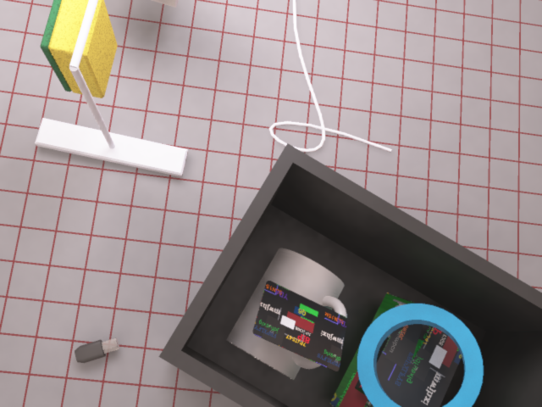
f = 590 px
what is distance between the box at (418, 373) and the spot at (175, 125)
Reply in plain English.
Close to 365 millimeters.
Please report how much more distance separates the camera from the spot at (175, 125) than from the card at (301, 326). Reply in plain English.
Roughly 146 millimeters farther from the camera.
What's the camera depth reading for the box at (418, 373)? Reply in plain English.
Looks like 544 millimeters.
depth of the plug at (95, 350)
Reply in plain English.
Somewhere near 596 millimeters.
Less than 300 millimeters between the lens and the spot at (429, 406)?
No.
